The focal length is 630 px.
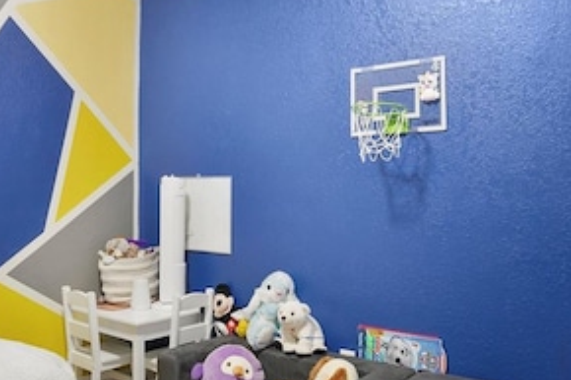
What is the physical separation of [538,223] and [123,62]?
2519 mm

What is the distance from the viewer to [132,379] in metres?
3.28

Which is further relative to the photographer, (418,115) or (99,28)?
(99,28)

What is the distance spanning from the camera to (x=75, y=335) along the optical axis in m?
3.40

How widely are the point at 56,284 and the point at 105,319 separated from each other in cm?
41

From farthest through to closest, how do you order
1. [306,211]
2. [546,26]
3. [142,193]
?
[142,193]
[306,211]
[546,26]

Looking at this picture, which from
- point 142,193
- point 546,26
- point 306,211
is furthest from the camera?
point 142,193

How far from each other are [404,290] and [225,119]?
1364mm

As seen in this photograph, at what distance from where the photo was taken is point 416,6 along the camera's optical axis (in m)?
2.79

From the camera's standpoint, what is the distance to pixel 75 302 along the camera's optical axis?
333cm

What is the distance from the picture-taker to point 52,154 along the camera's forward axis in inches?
133

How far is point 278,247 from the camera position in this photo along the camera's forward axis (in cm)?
328

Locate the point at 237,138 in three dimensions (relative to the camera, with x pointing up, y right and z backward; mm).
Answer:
(282, -268, -3436)

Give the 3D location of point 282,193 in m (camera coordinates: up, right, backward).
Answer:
(-0.02, -0.02, -3.26)

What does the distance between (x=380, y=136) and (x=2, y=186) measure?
1923mm

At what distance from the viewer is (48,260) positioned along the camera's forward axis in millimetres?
3392

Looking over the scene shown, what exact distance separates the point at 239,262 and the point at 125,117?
1165 millimetres

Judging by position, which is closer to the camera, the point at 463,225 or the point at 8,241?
the point at 463,225

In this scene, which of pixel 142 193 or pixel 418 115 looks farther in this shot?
pixel 142 193

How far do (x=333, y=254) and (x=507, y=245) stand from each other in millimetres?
830

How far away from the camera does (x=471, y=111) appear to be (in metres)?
2.65

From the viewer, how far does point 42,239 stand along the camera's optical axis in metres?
3.36

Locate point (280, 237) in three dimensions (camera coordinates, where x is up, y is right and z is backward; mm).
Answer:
(-244, -30, -3277)
